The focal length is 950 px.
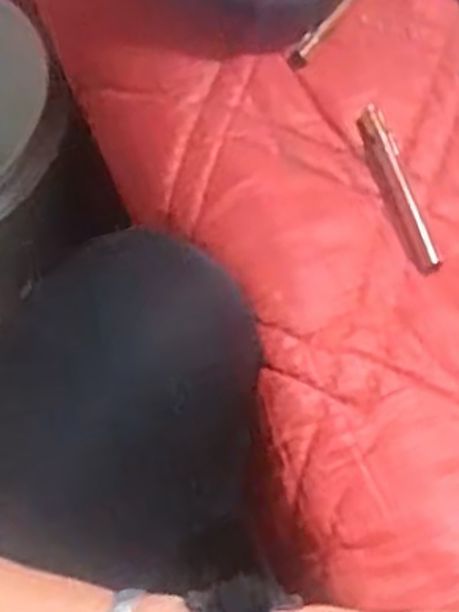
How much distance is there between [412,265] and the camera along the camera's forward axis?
1.436ft

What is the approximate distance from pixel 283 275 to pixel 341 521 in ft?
0.358

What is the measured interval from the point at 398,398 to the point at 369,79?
17.3cm

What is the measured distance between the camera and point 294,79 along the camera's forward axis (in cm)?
48.3

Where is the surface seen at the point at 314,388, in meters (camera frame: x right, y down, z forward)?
(0.036, 0.034, 0.406)

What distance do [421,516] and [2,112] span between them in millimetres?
662

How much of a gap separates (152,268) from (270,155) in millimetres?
103

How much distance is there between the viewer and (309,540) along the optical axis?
0.388m

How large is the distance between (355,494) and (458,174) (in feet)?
0.561

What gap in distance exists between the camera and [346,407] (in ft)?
1.321

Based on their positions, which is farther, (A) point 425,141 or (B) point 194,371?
(A) point 425,141

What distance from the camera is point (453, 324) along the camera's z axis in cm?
42.1

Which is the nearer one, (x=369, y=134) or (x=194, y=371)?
(x=194, y=371)

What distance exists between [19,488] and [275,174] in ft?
0.607

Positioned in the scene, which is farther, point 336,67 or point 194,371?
point 336,67

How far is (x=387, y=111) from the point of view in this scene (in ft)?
1.553

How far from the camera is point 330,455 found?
1.296 feet

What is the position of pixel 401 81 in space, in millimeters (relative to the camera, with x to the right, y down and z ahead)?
(90, -117, 485)

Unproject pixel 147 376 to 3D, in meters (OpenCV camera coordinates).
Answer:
(-0.035, 0.030, 0.419)

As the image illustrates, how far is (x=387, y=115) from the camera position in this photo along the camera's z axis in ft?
1.549

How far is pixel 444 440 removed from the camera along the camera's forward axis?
0.396 m
